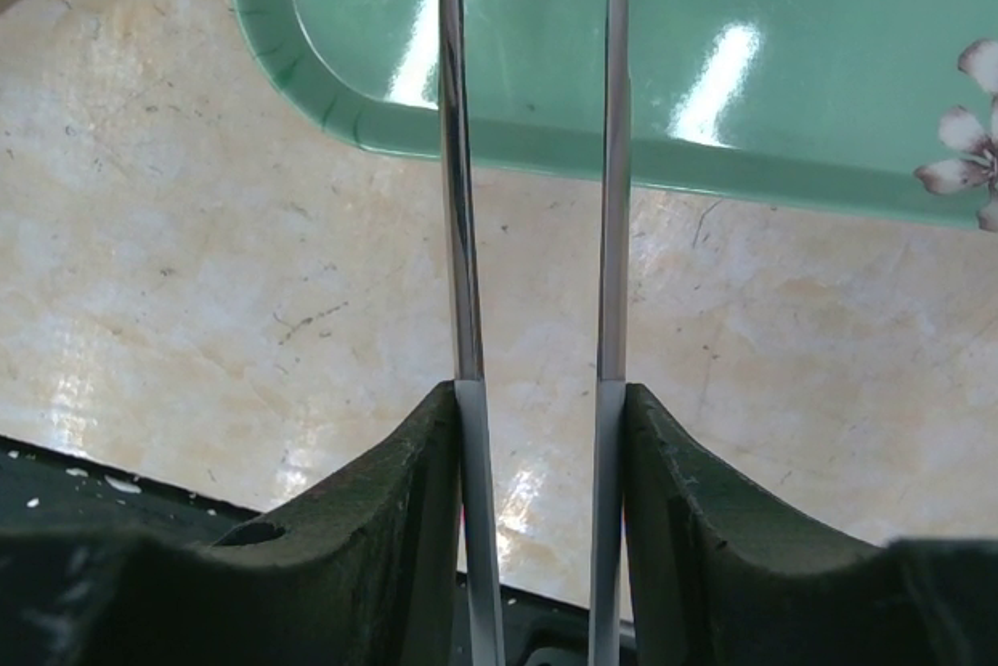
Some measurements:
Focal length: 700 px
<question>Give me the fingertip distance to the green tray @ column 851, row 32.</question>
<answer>~14.7 centimeters</answer>
